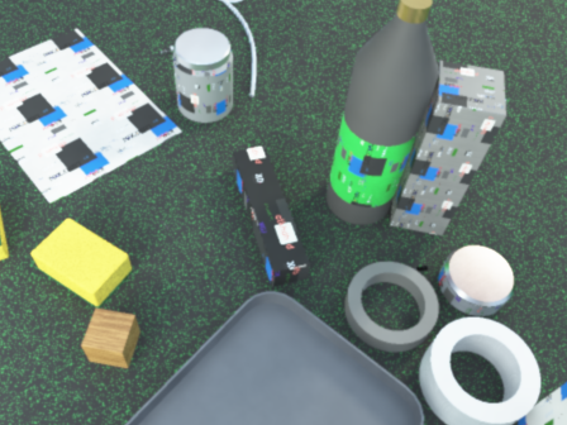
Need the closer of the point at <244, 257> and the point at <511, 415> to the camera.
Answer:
the point at <511, 415>
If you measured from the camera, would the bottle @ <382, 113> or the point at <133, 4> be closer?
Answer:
the bottle @ <382, 113>
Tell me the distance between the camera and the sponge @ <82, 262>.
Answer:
26.0 inches
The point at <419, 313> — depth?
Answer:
27.6 inches
